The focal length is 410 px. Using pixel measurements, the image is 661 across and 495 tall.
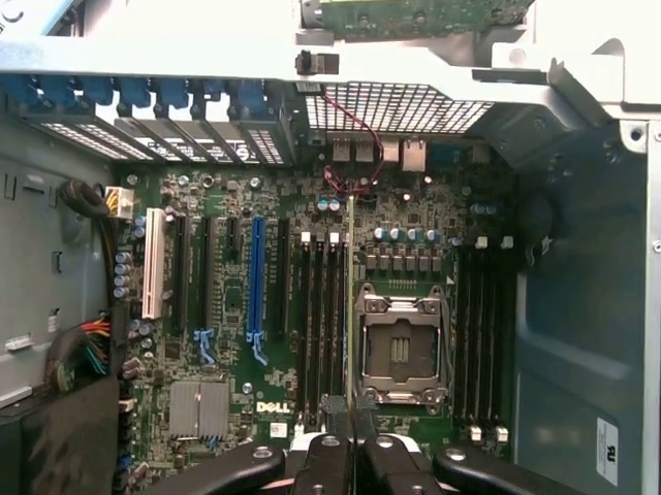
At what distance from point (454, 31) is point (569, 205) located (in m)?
0.164

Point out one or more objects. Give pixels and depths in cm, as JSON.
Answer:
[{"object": "square silver processor socket", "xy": [402, 352], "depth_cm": 32.5}, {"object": "green motherboard", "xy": [228, 352], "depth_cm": 32.8}]

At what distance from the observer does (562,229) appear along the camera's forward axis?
0.269 metres

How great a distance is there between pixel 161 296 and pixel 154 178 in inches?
3.81

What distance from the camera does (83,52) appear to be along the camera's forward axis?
0.590 feet

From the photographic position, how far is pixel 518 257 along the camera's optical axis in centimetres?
32.7

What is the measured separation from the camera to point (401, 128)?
28.9cm

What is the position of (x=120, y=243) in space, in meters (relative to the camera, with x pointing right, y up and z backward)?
(-0.171, 0.007, -0.331)

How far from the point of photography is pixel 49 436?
228mm

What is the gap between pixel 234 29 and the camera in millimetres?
348

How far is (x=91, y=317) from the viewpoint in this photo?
1.022 ft

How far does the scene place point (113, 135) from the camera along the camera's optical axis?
0.848 feet

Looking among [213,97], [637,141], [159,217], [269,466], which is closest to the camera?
[269,466]

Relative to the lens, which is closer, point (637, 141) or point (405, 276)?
point (637, 141)

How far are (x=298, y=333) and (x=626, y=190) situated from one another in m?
0.235

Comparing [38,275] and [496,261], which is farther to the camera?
[496,261]

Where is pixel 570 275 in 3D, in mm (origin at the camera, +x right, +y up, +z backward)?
(155, -15, -259)

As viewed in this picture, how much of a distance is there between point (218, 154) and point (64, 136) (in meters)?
0.098
